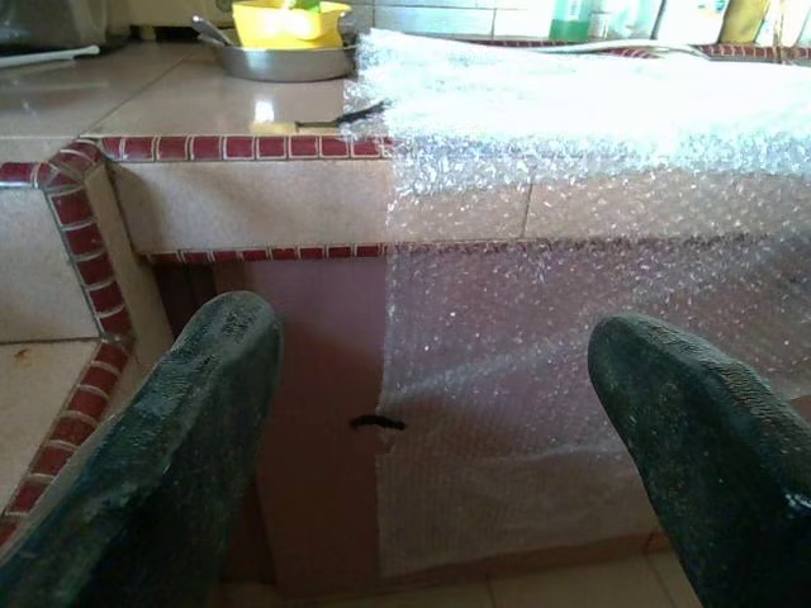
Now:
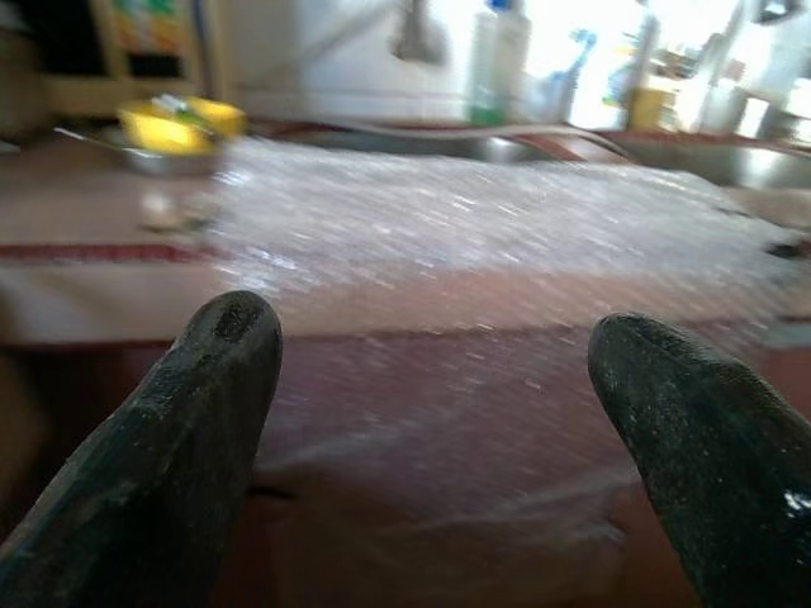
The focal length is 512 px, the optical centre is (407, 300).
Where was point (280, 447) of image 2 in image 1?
[412, 370]
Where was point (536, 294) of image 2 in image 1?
[723, 196]
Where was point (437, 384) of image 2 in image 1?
[589, 300]
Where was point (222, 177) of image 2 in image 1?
[361, 70]
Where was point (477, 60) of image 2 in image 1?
out of view
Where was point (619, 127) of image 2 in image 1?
[712, 43]
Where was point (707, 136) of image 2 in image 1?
[807, 52]
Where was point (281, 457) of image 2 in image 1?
[410, 381]
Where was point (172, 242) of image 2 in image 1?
[330, 135]
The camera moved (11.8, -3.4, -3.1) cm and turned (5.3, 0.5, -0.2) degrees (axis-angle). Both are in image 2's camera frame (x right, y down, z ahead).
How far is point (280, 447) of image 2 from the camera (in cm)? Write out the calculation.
Same point in image 1: (412, 370)
Lens distortion: small
With the camera's turn undone = (412, 370) rotated by (-5.3, -0.5, 0.2) degrees = (407, 419)
Disparity in x = 407 - 280 = 127 px
Pixels from centre = 407 - 407 = 0 px
Depth = (focal length × move right - pixels from centre × move ahead) / disparity = (512 × 11.8 - 0 × (-3.1)) / 127 = (6041.6 - 0) / 127 = 6041.6 / 127 = 47.6 cm
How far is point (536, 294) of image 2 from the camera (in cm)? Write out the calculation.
Same point in image 1: (723, 196)
Lens distortion: small
With the camera's turn undone = (723, 196) rotated by (-5.3, -0.5, 0.2) degrees = (713, 246)
Disparity in x = 713 - 536 = 177 px
Pixels from centre = 713 - 407 = 306 px
Depth = (focal length × move right - pixels from centre × move ahead) / disparity = (512 × 11.8 - 306 × (-3.1)) / 177 = (6041.6 - (-948.6)) / 177 = 6990.2 / 177 = 39.5 cm
